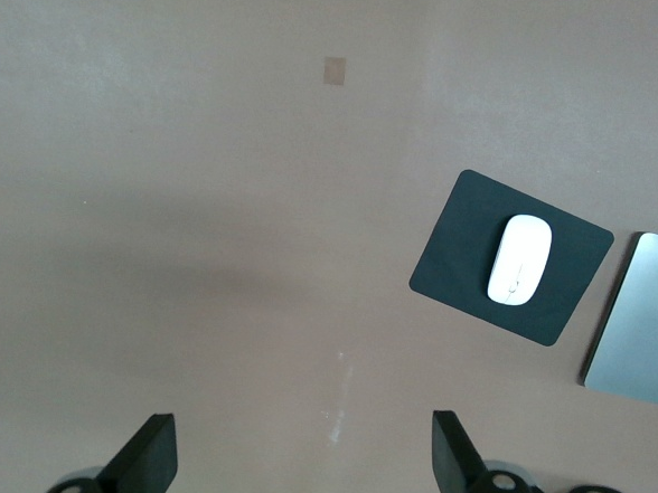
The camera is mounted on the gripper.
Query: How long would a straight line from pixel column 85, row 201 to pixel column 55, row 363 be, in centimeters? Number only.
Result: 23.4
Query: Depth of the mouse located at column 518, row 258 from the viewer, in centimeters? Number only.
Result: 50.5
Query: How far is pixel column 569, row 210 from me, looking through this camera, in centimeters? Number only.
Result: 51.8
Query: Is the distance from the camera to pixel column 411, row 2 greater than the distance to pixel column 55, row 363?
Result: nope
Query: Which lies at the greater depth: pixel column 439, row 62 or pixel column 129, row 350?
Result: pixel column 129, row 350
Query: Estimate, in the real 3D scene, the distance from pixel column 74, row 84 to the mouse located at column 518, row 258. (Unit: centimeters) Number only.
Result: 56.4
Query: How far into the scene is pixel column 74, row 84, counting from the camera, in centimeters? Number only.
Result: 51.7
